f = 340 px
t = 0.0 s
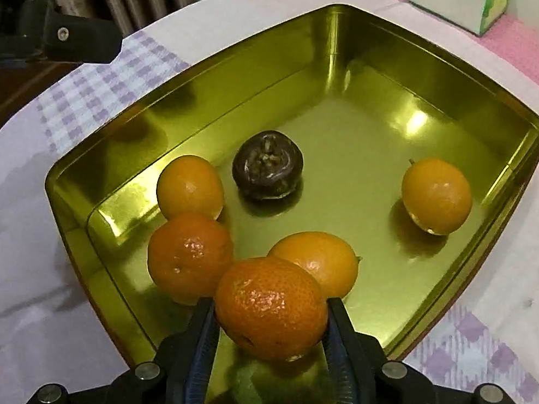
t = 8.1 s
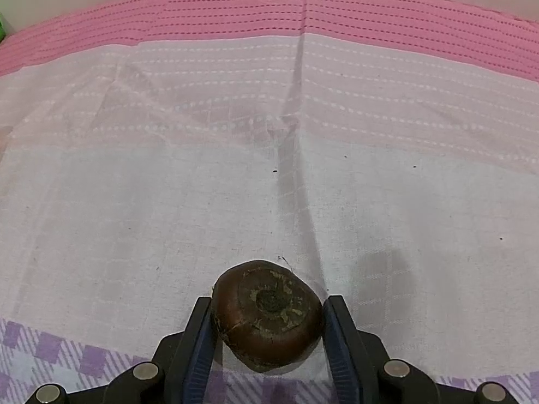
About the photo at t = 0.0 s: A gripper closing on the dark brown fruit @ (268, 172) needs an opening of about 3.6 centimetres.
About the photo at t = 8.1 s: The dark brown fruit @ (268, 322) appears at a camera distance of 9.9 centimetres.
